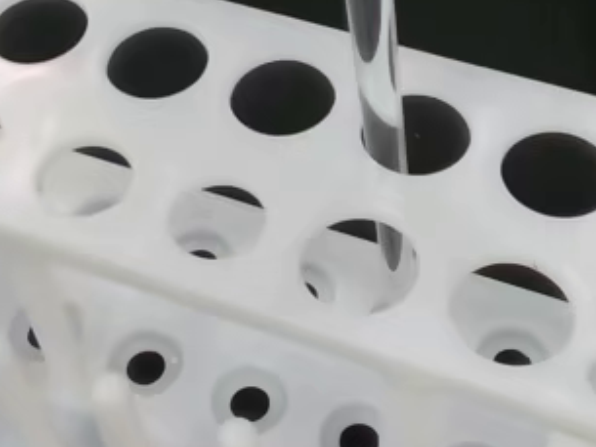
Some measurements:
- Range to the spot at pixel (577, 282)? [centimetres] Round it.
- Close to 21 centimetres.
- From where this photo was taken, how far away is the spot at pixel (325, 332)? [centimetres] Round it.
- Roughly 21 centimetres.
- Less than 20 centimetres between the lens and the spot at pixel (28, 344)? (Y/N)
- N
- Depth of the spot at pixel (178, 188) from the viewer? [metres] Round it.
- 0.23 metres from the camera.
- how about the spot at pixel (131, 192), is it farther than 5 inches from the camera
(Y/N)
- Y
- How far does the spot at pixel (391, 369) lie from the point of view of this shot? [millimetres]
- Roughly 210 millimetres from the viewpoint.
